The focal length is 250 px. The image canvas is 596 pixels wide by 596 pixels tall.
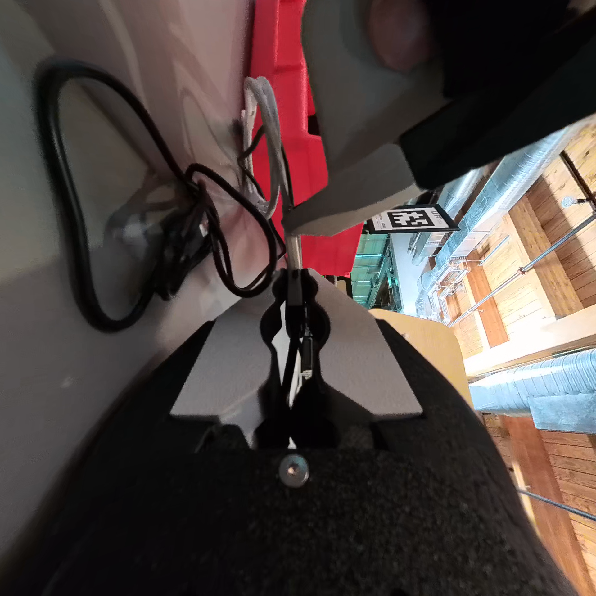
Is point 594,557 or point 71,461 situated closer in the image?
point 71,461

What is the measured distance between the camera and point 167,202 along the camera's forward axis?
0.101 meters

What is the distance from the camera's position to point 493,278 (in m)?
4.100

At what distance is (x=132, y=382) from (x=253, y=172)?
7.29 inches

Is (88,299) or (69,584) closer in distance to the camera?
(69,584)

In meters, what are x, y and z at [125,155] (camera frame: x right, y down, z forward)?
(-0.055, -0.045, 0.080)

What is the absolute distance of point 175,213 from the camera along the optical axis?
0.106 m

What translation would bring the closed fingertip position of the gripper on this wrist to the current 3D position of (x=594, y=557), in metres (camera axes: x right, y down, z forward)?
(3.142, 2.758, 2.496)

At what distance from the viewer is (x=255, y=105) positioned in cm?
18.5

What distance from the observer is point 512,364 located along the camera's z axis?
3.082 metres

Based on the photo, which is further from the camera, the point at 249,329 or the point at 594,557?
the point at 594,557

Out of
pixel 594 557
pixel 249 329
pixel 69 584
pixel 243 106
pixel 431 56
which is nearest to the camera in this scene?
pixel 69 584

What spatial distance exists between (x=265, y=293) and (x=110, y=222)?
5.9 centimetres

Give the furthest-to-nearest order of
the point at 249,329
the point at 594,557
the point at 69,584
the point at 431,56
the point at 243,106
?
the point at 594,557, the point at 243,106, the point at 249,329, the point at 431,56, the point at 69,584

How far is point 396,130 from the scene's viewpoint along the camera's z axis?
0.067 metres

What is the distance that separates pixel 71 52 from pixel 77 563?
0.356 ft

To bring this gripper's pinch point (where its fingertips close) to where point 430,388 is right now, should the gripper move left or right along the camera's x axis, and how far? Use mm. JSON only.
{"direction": "right", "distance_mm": 38}

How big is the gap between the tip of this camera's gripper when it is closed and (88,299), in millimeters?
104

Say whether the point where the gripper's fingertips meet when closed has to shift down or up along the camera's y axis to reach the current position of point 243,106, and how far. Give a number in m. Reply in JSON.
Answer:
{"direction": "up", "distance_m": 0.139}

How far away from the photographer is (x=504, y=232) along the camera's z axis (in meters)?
3.794

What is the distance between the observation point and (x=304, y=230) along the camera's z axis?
99mm

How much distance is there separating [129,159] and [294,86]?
153 millimetres

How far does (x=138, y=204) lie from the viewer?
0.279 feet

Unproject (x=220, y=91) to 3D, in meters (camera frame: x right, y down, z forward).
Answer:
(-0.048, -0.128, 0.155)

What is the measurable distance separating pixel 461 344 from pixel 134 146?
6.003 metres

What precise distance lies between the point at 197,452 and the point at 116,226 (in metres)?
0.068

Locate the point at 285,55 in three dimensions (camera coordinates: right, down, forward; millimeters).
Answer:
(-9, -182, 188)
